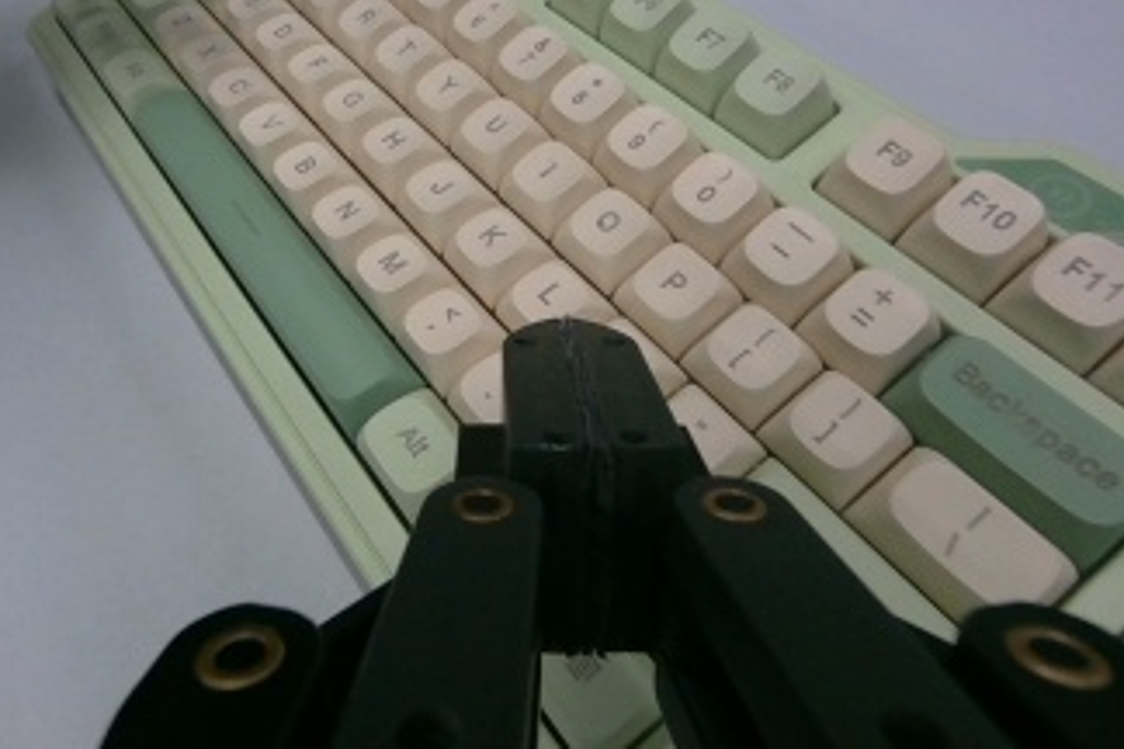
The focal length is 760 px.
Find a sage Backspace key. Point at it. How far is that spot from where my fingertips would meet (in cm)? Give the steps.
Where the fingertips would meet: pixel (558, 376), depth ≈ 11.2 cm
Sage Backspace key: pixel (1025, 442), depth ≈ 11.5 cm
Forward = object depth - fingertip depth = 11.5 - 11.2 = 0.3 cm
Right of the fingertips ≈ 7.2 cm
Down from the fingertips ≈ 1.0 cm
Total distance = sqrt(forward^2 + right^2 + down^2) = sqrt(0.3^2 + 7.2^2 + 1.0^2) = 7.3 cm
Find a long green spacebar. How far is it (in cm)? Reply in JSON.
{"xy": [265, 247], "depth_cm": 16.4}
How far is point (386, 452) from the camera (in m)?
0.134
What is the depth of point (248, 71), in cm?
19.8
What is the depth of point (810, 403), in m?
0.127
